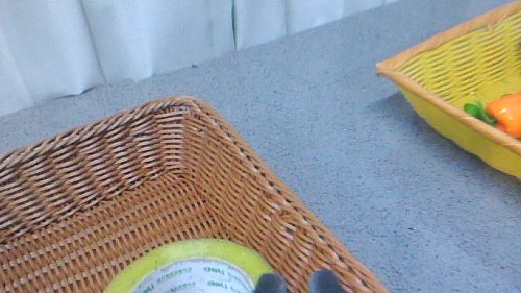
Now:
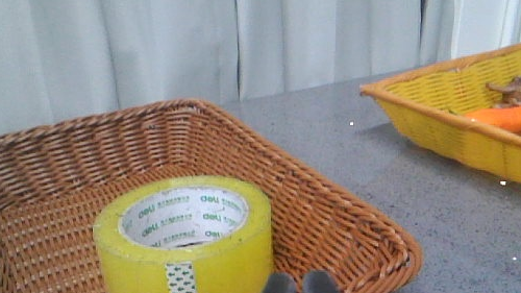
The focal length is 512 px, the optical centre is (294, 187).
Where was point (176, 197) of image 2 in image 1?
[177, 270]
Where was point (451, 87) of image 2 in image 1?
[480, 49]
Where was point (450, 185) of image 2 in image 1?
[474, 193]
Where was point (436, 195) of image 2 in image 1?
[458, 210]
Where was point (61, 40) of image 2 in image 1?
[25, 7]
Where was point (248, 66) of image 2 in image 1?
[244, 12]
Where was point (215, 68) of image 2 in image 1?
[206, 20]
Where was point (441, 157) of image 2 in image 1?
[464, 148]
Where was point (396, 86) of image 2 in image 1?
[418, 58]
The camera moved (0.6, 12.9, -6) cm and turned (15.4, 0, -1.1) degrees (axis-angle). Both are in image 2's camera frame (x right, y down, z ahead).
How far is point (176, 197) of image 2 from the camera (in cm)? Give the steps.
Same point in image 1: (177, 270)
Lens distortion: small
Corrected for the turn = (177, 270) rotated by (-15.4, 0, 1.1) degrees = (164, 419)
Parallax in y = 419 - 197 = 222 px
Pixels from centre = 419 - 187 = 232 px
Depth = (focal length * move down - pixels from centre * move ahead) / parallax = (512 * 12.9 - 232 * (-6)) / 222 = (6604.8 - (-1392)) / 222 = 7996.8 / 222 = 36.0 cm
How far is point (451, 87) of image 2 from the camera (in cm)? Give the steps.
Same point in image 1: (480, 49)
Lens distortion: small
Corrected for the turn = (480, 49) rotated by (-15.4, 0, 1.1) degrees = (475, 193)
Parallax in y = 193 - 87 = 106 px
Pixels from centre = 193 - 187 = 6 px
Depth = (focal length * move down - pixels from centre * move ahead) / parallax = (512 * 12.9 - 6 * (-6)) / 106 = (6604.8 - (-36)) / 106 = 6640.8 / 106 = 62.6 cm
